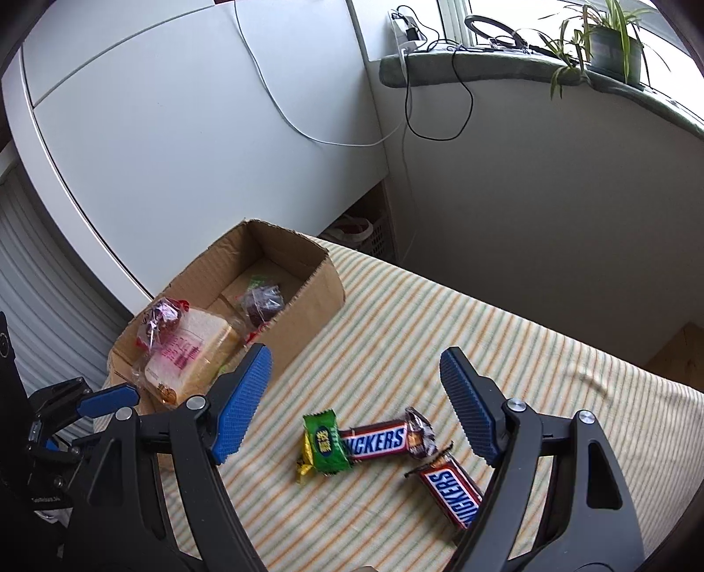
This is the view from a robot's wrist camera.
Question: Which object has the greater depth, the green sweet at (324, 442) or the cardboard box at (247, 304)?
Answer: the cardboard box

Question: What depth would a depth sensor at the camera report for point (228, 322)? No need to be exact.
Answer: 25 cm

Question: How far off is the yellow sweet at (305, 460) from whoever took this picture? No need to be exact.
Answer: 16 cm

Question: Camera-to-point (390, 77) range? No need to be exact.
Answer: 47 cm

